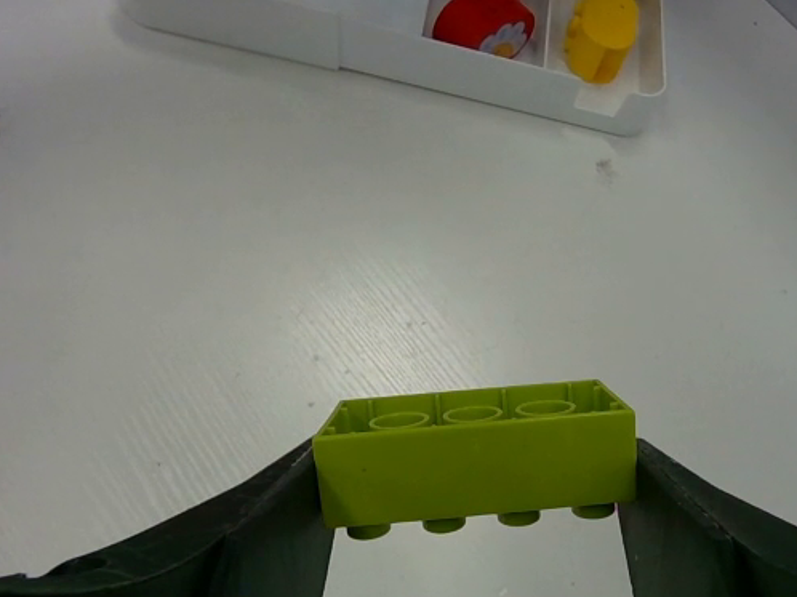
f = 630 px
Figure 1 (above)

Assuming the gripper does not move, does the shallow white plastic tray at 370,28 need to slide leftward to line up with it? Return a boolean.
false
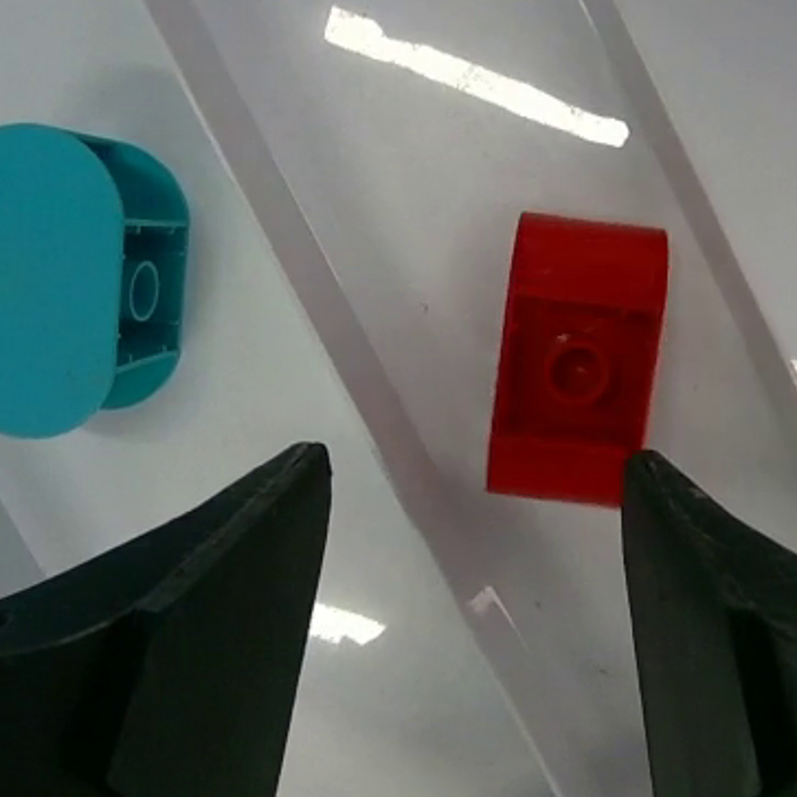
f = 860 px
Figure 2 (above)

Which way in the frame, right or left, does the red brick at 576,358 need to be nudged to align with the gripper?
left
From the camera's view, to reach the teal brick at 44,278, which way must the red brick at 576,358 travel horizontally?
left
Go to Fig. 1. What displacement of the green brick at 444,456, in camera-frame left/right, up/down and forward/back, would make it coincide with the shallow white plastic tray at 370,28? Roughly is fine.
left by 6 centimeters, then up by 22 centimeters, then forward by 25 centimeters
